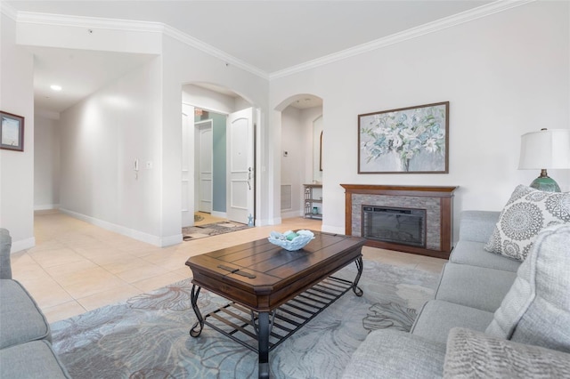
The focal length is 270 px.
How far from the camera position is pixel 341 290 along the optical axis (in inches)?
85.8

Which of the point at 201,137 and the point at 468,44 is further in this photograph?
the point at 201,137

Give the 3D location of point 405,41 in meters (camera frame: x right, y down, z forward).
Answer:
(1.66, -2.04, 3.78)

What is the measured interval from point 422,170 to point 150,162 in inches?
145

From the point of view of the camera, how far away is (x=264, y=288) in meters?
1.21

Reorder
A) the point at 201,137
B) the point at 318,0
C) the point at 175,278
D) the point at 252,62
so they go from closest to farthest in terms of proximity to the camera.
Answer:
the point at 175,278 → the point at 318,0 → the point at 252,62 → the point at 201,137

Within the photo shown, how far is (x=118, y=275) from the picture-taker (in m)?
2.61

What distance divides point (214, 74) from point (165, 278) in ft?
10.5

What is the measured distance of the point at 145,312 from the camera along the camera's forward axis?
1.87 metres

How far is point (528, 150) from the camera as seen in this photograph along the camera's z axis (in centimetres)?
226

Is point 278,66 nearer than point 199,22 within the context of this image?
No

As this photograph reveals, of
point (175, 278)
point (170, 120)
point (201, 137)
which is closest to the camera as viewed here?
point (175, 278)

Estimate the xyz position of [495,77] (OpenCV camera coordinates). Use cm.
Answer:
(242, -128, 316)

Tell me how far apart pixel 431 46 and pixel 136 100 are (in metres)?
4.19

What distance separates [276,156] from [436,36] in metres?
3.14

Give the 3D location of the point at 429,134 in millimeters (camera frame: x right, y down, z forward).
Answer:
(1867, -707, 3543)

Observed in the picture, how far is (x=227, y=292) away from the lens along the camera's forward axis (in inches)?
54.6

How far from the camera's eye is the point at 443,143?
11.3ft

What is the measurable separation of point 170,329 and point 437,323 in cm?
146

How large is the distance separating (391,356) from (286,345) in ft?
3.40

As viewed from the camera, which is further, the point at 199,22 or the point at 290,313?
the point at 199,22

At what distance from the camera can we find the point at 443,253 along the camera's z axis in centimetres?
322

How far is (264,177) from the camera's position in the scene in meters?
5.36
